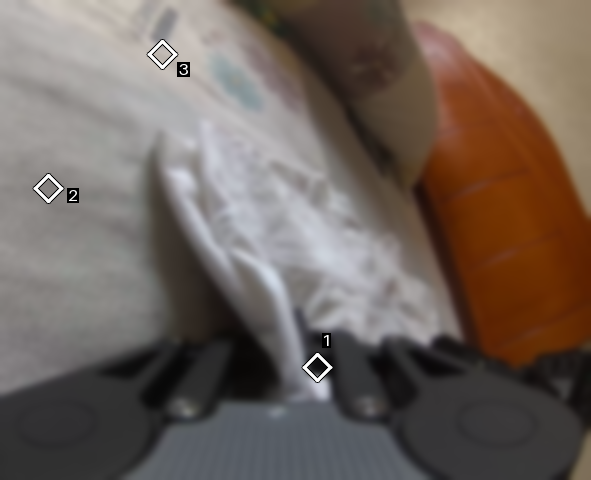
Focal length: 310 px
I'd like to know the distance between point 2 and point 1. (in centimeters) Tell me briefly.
Looks like 11.0 cm.
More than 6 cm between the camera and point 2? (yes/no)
yes
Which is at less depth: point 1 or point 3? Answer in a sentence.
Point 1 is nearer.
